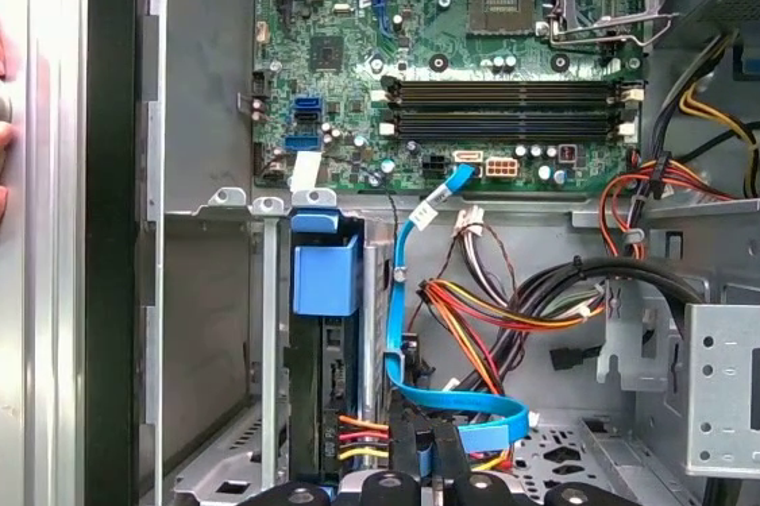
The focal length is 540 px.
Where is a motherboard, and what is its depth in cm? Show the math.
Position in the image: (428, 39)
Edges: (254, 51), (643, 51)
Size in pixels = 643 - 254 = 389 px
True size ≈ 24.7 cm
Distance from the camera = focal length * true size / size in pixels = 540 * 24.7 / 389 = 34.3 cm
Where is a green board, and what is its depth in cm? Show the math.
Position in the image: (332, 55)
Edges: (254, 46), (640, 51)
Size in pixels = sqrt((640 - 254)^2 + (51 - 46)^2) = 386 px
True size ≈ 24.5 cm
Distance from the camera = focal length * true size / size in pixels = 540 * 24.5 / 386 = 34.3 cm
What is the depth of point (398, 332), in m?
0.279
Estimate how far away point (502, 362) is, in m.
0.289
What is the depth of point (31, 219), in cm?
38.4
